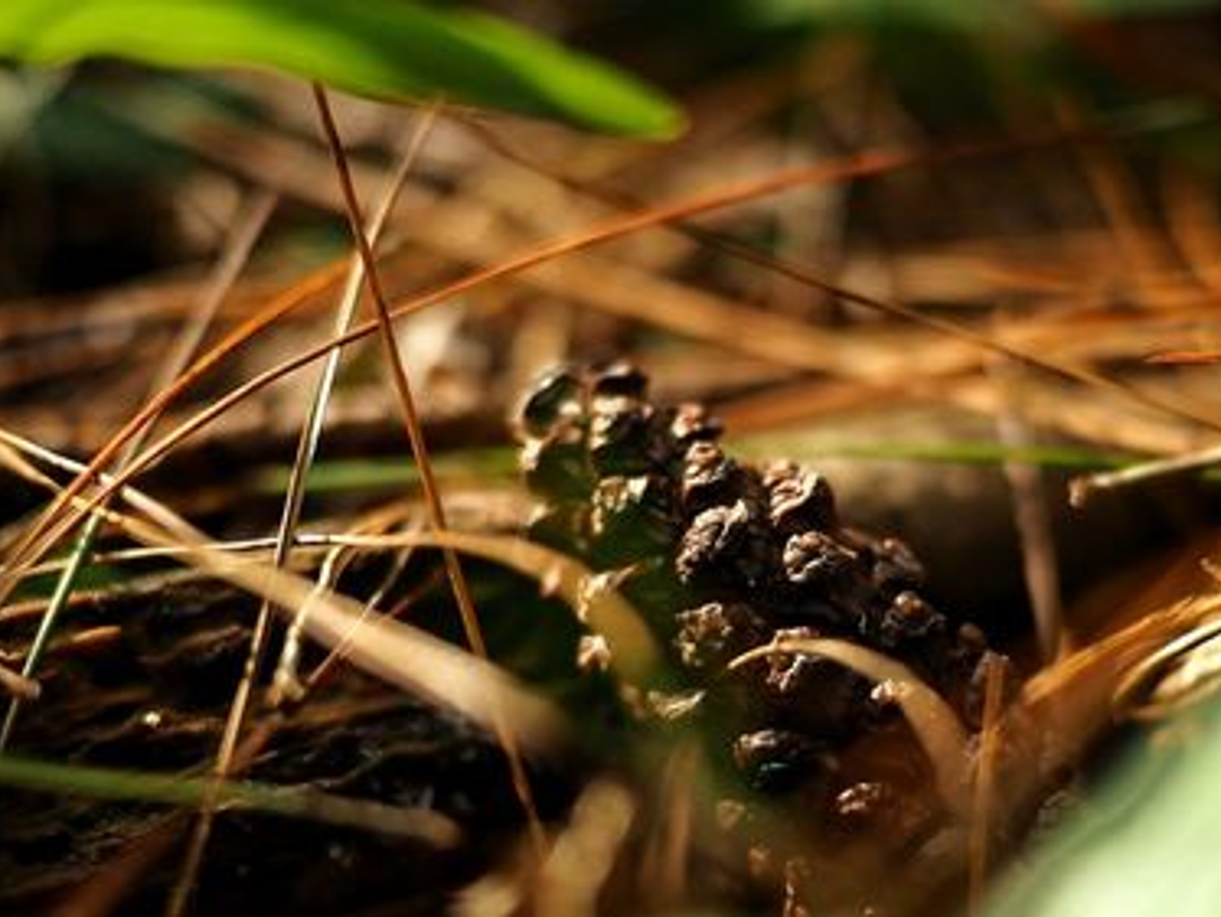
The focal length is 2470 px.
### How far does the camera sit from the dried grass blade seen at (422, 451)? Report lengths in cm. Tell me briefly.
Roughly 26.1cm from the viewpoint.

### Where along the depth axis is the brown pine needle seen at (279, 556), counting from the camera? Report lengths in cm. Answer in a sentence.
It's roughly 25.6cm from the lens.

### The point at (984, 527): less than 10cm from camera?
nope

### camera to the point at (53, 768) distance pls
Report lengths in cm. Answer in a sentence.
It's 23.3cm away.

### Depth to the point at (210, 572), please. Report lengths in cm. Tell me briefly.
Looks like 25.7cm.

